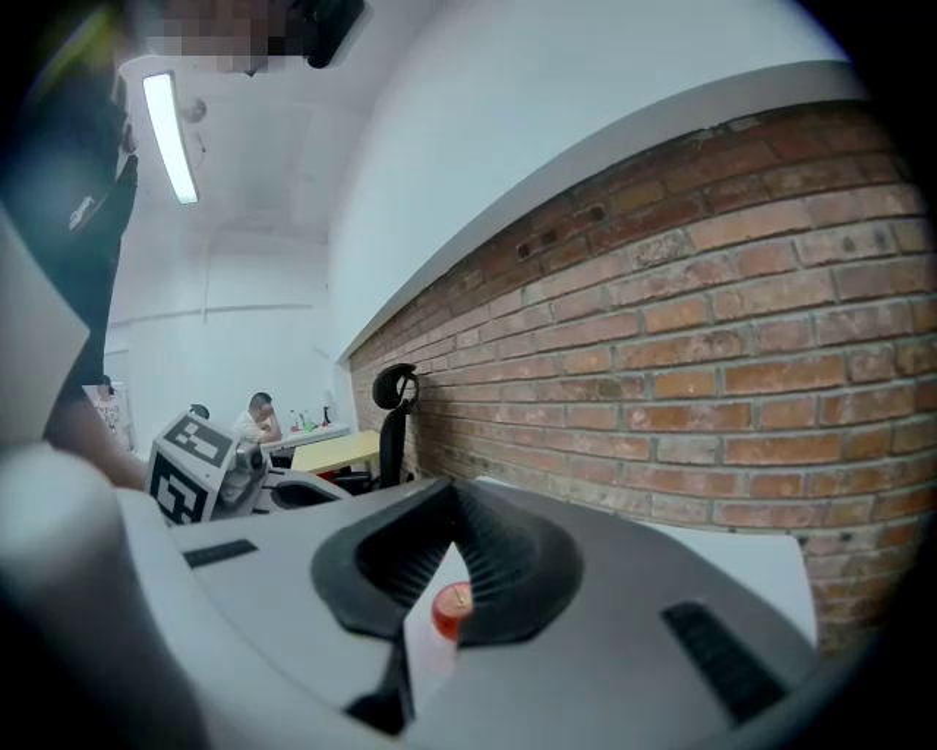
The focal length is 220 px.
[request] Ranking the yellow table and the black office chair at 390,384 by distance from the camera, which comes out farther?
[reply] The yellow table
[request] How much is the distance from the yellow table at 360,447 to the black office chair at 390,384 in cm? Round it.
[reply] 68 cm
